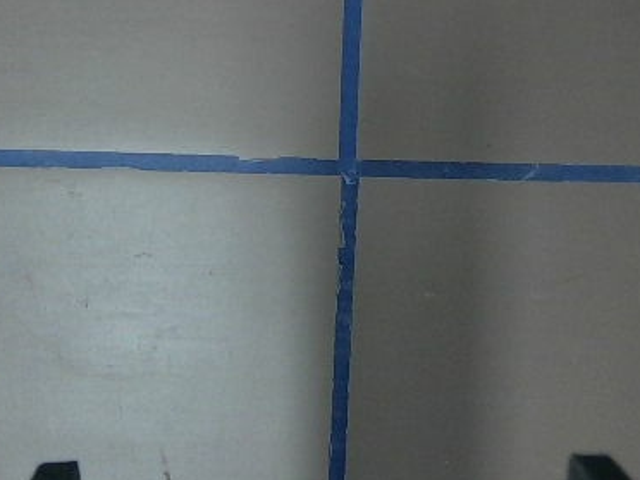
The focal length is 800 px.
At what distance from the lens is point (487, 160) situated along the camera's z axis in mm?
457

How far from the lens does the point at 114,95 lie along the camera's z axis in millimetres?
437

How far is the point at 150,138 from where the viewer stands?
444 millimetres

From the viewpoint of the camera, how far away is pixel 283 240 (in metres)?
0.460

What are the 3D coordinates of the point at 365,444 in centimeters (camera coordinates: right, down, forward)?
(2.7, 12.2, 49.0)

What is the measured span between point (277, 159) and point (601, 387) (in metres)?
0.234

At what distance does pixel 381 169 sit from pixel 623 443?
0.725 ft

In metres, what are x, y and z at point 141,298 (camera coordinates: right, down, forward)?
(-0.104, 0.034, 0.463)

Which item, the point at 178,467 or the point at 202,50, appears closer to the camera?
the point at 202,50

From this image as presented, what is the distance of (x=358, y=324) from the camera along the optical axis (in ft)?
1.553

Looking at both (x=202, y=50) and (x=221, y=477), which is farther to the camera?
(x=221, y=477)

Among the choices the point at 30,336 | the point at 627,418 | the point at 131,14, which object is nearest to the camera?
the point at 131,14

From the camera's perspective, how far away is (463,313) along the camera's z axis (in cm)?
47.5

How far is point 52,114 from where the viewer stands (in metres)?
0.437

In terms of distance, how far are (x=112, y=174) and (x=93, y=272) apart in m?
0.059

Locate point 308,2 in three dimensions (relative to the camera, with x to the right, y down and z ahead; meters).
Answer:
(-0.006, -0.131, 0.433)

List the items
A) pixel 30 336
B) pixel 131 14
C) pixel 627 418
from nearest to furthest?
pixel 131 14 < pixel 30 336 < pixel 627 418

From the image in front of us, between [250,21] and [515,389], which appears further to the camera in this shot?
[515,389]

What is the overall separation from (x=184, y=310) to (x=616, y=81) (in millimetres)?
277

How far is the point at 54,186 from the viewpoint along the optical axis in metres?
0.446

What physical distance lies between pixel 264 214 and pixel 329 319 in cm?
7.3

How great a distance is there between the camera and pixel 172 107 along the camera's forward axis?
0.441 meters

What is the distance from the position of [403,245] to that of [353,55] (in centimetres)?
11.2
